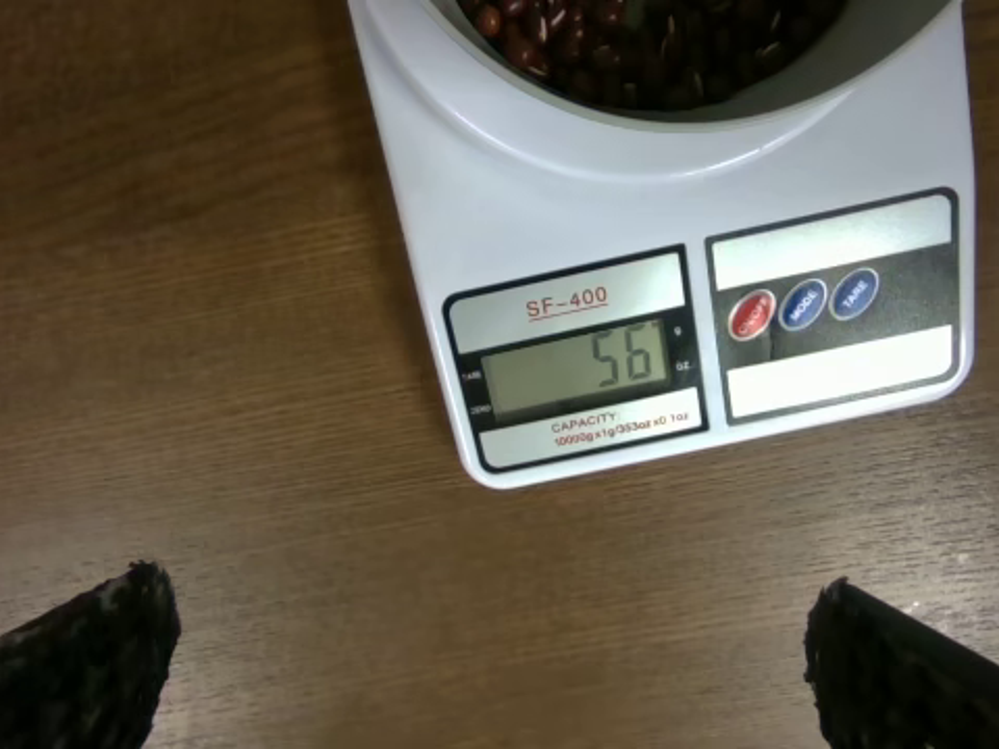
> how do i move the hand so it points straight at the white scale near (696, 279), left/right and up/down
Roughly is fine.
5cm right, then 1cm up.
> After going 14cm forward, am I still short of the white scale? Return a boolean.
False
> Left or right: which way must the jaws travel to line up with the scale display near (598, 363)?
Right.
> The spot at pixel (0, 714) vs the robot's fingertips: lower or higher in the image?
Lower.
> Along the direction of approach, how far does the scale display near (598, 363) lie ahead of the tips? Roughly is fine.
10cm.
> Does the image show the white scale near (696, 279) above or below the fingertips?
Above.
